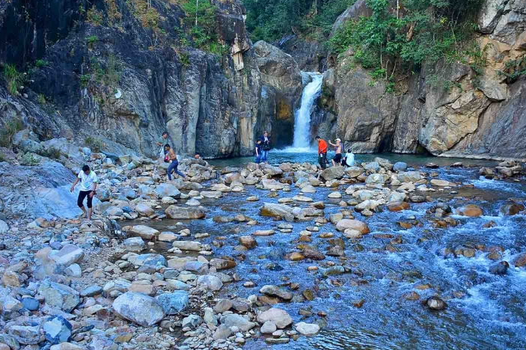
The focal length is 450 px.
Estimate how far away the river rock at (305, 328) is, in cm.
613.3
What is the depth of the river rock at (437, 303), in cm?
693.6
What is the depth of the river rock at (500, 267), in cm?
820.3
